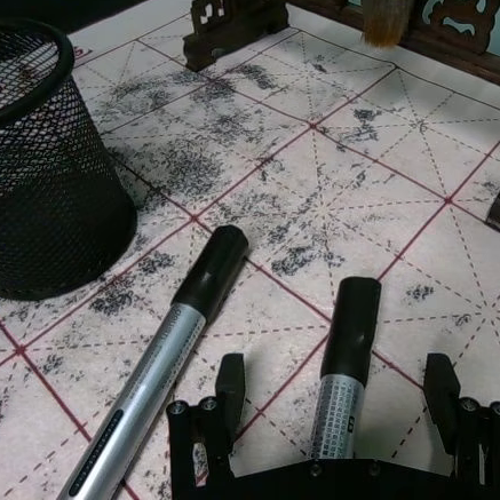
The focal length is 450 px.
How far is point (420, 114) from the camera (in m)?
0.305
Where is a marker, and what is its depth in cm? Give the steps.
Position in the image: (200, 294)
Edge pixels: (140, 359), (174, 378)
Size in pixels = √((174 - 140)² + (378 - 359)²) = 39 px
True size ≈ 1.6 cm
Depth = focal length × true size / size in pixels = 450 × 1.6 / 39 = 18.5 cm
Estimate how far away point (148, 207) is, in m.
0.252
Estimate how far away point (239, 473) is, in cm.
16.7
